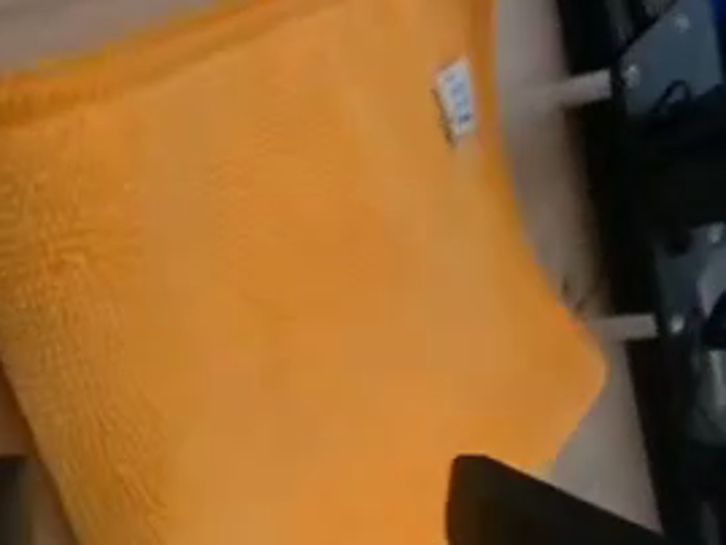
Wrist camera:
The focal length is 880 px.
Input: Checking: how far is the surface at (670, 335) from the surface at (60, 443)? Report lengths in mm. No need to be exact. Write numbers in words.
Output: Three hundred forty-two millimetres
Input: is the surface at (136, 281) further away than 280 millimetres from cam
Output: No
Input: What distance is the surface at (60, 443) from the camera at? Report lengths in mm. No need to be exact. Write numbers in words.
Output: One hundred twenty-three millimetres
